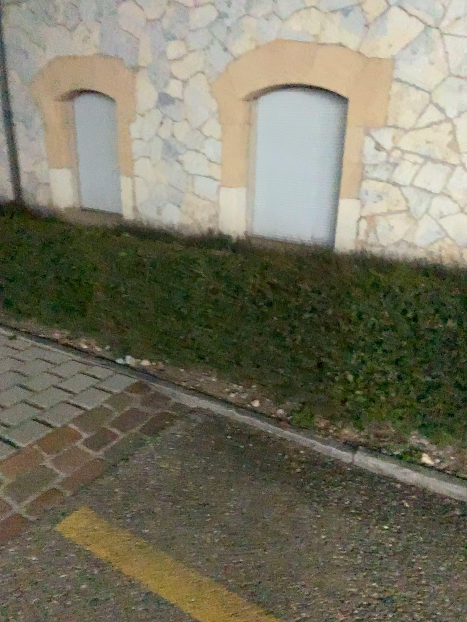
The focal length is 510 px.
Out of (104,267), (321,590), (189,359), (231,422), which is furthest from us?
(104,267)

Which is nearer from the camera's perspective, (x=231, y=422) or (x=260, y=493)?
(x=260, y=493)

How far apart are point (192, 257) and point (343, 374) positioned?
103cm

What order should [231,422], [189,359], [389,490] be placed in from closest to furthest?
1. [389,490]
2. [231,422]
3. [189,359]

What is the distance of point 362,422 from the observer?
239cm

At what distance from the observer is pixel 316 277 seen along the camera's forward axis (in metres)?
2.34

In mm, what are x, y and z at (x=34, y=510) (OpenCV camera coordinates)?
(-804, 835, 2082)

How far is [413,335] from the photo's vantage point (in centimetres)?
213

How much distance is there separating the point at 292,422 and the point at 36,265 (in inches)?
82.6

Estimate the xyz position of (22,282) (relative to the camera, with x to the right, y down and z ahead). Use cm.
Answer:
(-150, -16, 366)

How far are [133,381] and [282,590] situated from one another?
1611mm

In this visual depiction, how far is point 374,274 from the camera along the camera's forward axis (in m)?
2.25

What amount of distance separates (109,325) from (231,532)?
5.58ft

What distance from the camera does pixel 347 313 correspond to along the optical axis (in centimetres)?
227

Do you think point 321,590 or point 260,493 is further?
point 260,493

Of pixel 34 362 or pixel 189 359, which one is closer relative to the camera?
pixel 189 359

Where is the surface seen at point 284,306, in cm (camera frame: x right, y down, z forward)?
(25, 1, 245)

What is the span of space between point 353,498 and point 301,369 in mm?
648

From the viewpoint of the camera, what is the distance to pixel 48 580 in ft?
5.76

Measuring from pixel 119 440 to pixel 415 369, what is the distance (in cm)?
143

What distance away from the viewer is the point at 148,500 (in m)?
2.12

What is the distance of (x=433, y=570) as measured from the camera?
5.76 ft

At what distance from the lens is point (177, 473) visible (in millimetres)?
2281
